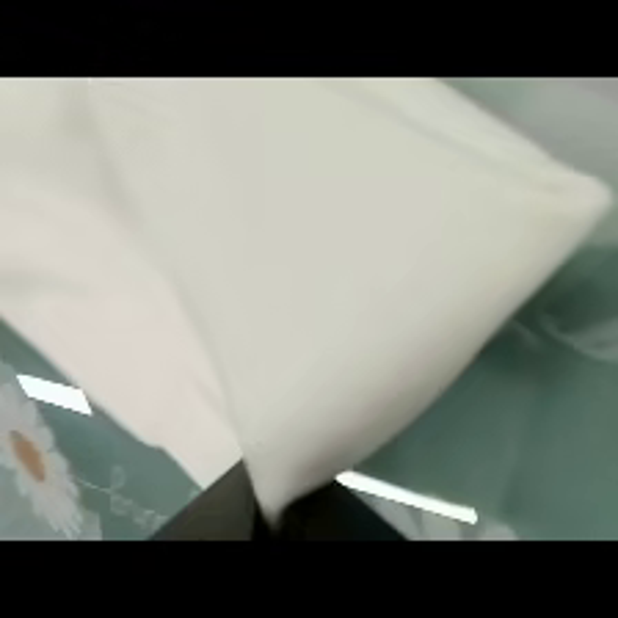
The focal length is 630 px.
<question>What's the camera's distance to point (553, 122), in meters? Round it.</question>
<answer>approx. 0.14 meters</answer>
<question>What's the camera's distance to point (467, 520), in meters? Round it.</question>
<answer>approx. 0.20 meters</answer>
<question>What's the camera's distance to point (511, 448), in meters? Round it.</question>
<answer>approx. 0.18 meters</answer>
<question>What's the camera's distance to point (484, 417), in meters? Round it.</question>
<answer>approx. 0.18 meters</answer>
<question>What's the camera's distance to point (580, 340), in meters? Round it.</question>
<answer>approx. 0.16 meters</answer>
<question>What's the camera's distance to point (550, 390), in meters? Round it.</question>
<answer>approx. 0.17 meters</answer>
